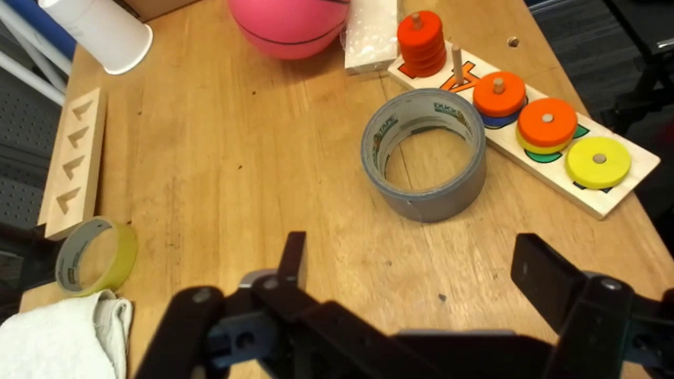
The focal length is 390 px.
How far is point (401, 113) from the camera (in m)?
0.311
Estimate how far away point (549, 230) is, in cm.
27.0
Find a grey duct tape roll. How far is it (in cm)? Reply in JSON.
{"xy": [442, 202], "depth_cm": 26.8}
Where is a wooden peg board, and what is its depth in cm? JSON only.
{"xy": [634, 163], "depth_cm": 25.5}
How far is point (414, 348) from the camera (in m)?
0.088
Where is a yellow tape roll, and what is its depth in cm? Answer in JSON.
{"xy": [126, 258], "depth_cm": 39.0}
